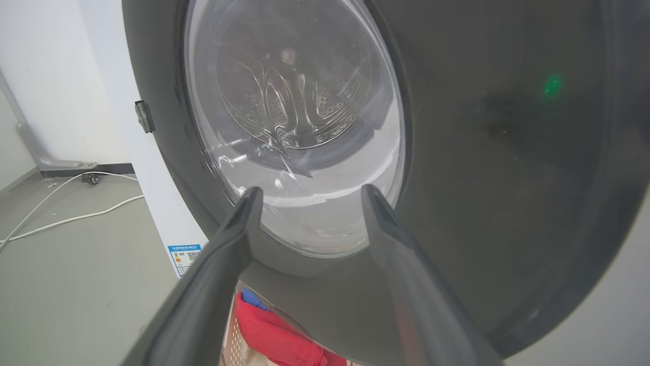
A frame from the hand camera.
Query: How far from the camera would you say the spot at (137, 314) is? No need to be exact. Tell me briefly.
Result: Roughly 558 millimeters from the viewpoint.
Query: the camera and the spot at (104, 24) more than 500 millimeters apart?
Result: nope
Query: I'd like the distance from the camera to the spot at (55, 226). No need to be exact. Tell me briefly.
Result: The spot at (55, 226) sits about 781 millimeters away.
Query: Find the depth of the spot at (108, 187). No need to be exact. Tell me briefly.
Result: 972 millimeters from the camera.
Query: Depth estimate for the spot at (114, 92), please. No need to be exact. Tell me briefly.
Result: Depth: 368 millimeters.
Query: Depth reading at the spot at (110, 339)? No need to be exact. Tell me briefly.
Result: About 509 millimeters from the camera.
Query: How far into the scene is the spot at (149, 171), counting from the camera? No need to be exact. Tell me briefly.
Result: About 446 millimeters.
